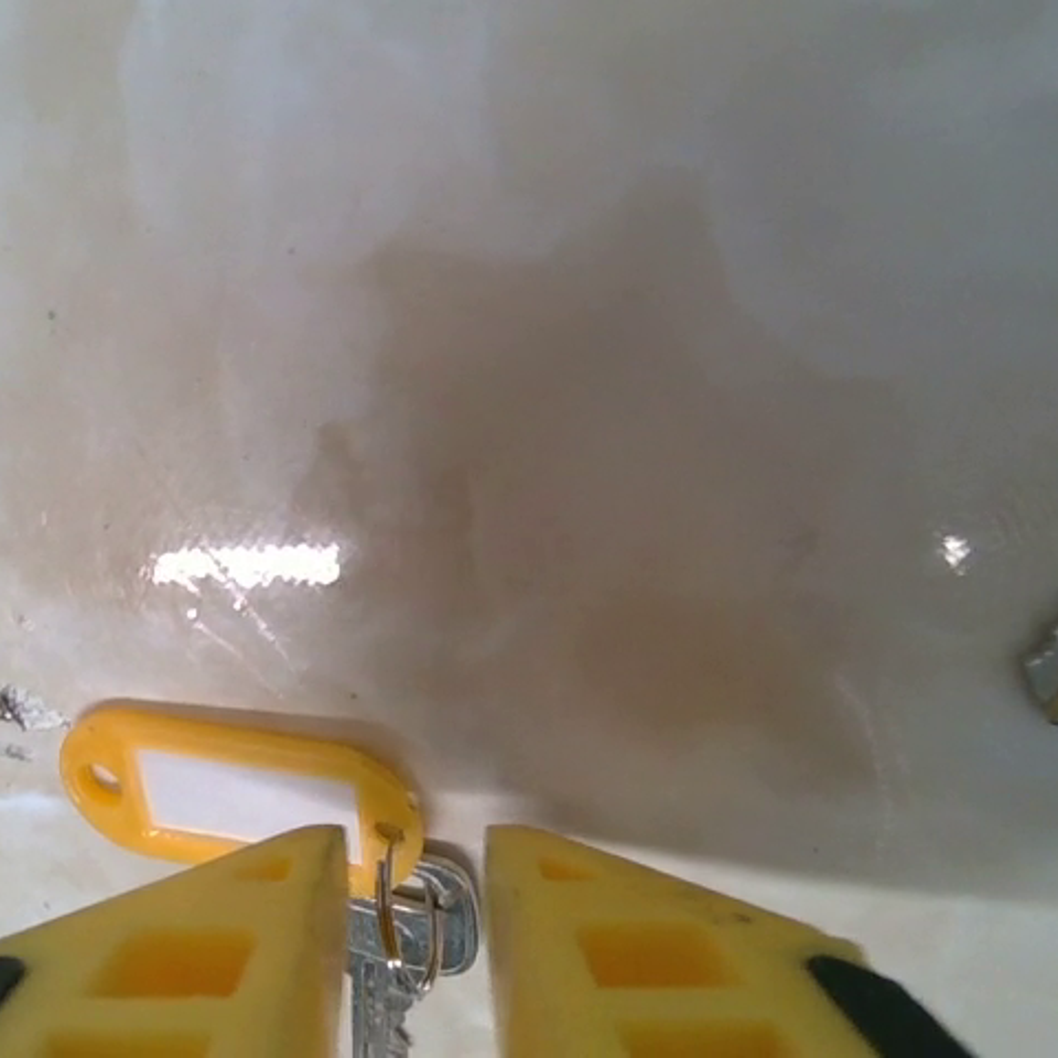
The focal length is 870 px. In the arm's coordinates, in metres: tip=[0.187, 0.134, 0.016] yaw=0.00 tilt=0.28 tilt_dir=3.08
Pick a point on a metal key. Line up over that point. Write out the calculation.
Metal key: at (406, 937)
Where the gripper would land: (438, 809)
Offset right in the image ≈ -0.004 m
Offset up in the image ≈ -0.023 m
Image right, in the arm's axes = (cos(yaw), sin(yaw)) = (cos(0.00), sin(0.00)) = (1.000, 0.000)
Image up, in the arm's axes = (-sin(yaw), cos(yaw)) = (0.000, 1.000)
Move = offset right × image right + offset up × image up = -0.004 × (1.000, 0.000) + (-0.023) × (0.000, 1.000) = (-0.004, -0.023) m
Target = tip + move = (0.187, 0.134) + (-0.004, -0.023) = (0.183, 0.111) m
Length of the move = √((-0.004)² + (-0.023)²) = 0.023 m
Lined up before the move (within 0.02 m)? 0.023 ≥ 0.02, so no
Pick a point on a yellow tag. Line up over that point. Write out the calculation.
Yellow tag: at (236, 790)
Where the gripper would land: (438, 809)
Offset right in the image ≈ -0.025 m
Offset up in the image ≈ -0.002 m
Image right, in the arm's axes = (cos(yaw), sin(yaw)) = (cos(0.00), sin(0.00)) = (1.000, 0.000)
Image up, in the arm's axes = (-sin(yaw), cos(yaw)) = (0.000, 1.000)
Move = offset right × image right + offset up × image up = -0.025 × (1.000, 0.000) + (-0.002) × (0.000, 1.000) = (-0.025, -0.002) m
Target = tip + move = (0.187, 0.134) + (-0.025, -0.002) = (0.162, 0.132) m
Length of the move = √((-0.025)² + (-0.002)²) = 0.025 m
Lined up before the move (within 0.02 m)? 0.025 ≥ 0.02, so no
